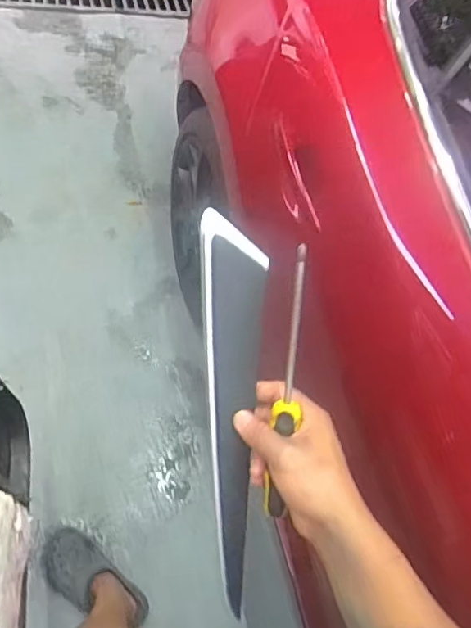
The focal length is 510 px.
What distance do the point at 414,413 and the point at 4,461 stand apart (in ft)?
2.764

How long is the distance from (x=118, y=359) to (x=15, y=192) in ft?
2.415

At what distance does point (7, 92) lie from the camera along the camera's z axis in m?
2.067

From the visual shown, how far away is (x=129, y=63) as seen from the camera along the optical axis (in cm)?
235.8

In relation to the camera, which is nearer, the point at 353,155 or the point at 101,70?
the point at 353,155

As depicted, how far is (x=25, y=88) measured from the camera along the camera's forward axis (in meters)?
2.121

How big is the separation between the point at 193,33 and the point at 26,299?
92.9cm

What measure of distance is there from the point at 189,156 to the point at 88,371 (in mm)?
707

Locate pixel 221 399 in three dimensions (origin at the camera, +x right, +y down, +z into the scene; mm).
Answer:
(-13, 78, 471)

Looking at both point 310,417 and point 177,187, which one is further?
point 177,187

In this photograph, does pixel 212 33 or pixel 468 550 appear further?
pixel 212 33

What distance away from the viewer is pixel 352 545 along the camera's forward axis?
0.412 m

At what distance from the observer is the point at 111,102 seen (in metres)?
2.203

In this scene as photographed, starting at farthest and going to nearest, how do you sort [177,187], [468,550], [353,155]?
1. [177,187]
2. [353,155]
3. [468,550]

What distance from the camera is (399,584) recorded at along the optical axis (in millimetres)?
411

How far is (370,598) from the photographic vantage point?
41.0cm

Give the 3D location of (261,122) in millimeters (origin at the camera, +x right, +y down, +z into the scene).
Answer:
(49, -357, 941)

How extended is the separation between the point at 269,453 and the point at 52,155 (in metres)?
1.848

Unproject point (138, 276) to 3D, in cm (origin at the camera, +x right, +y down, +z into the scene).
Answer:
(-34.5, -13.5, 182.7)

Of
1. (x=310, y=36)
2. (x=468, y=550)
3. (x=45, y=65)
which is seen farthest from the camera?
(x=45, y=65)

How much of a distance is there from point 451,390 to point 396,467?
0.187 meters

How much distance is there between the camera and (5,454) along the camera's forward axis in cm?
110.0

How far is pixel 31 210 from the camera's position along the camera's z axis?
179.7 cm
